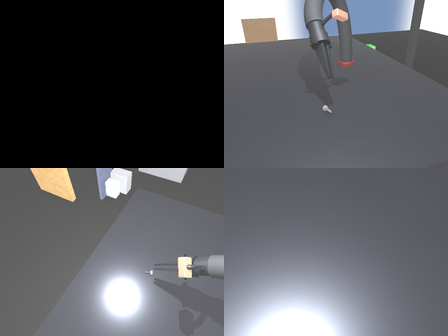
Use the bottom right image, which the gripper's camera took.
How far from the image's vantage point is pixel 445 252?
1.190ft

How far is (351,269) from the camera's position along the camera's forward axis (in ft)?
1.086

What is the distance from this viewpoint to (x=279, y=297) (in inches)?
12.07

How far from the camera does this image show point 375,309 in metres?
0.323

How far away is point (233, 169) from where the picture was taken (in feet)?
1.109
